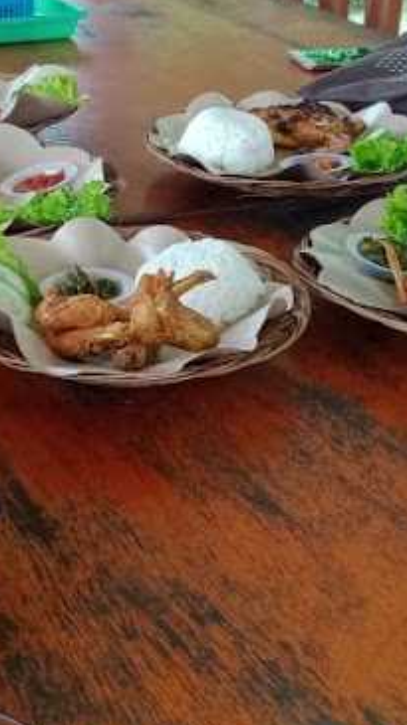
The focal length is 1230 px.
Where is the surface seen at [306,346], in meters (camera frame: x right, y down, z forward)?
(0.09, -0.01, 1.03)

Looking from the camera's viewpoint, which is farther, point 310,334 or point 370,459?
point 310,334

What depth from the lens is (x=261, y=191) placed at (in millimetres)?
1279

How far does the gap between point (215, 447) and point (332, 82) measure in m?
0.94

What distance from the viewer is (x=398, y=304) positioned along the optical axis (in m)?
1.01

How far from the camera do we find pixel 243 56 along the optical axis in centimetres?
193

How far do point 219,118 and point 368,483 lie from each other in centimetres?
59

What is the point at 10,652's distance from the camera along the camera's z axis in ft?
2.17

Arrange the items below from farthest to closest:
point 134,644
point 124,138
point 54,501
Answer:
point 124,138, point 54,501, point 134,644

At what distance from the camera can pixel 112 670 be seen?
25.6 inches

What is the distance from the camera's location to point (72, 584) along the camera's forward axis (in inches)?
28.3

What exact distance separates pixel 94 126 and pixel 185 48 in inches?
18.1

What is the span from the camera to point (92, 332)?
0.89m

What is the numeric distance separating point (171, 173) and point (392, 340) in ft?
1.51

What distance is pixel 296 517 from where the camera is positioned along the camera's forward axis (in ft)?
2.59

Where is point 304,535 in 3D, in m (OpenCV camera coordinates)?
(0.06, 0.11, 0.77)

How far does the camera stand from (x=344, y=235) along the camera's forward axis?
110 cm

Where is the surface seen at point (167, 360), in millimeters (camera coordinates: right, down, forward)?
(-26, -2, 888)

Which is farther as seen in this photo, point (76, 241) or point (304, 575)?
point (76, 241)

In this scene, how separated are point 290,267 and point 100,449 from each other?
32 cm

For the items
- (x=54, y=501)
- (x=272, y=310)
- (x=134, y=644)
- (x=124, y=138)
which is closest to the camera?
(x=134, y=644)

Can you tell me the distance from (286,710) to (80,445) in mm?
292

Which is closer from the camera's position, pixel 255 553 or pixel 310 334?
pixel 255 553
